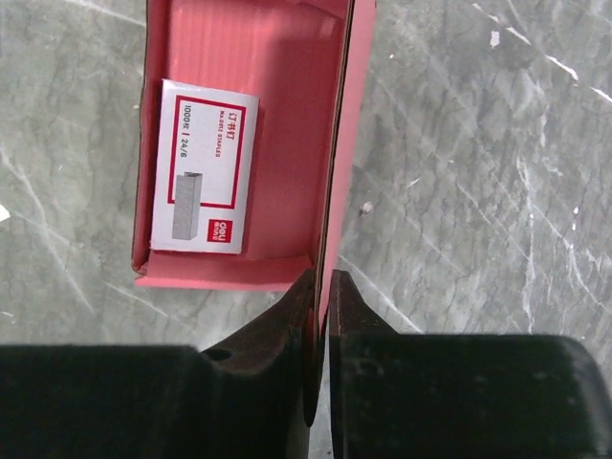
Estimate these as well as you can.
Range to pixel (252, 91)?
approx. 0.182 meters
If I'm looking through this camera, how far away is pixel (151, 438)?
approx. 0.032 meters
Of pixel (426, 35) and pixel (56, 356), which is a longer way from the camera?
pixel (426, 35)
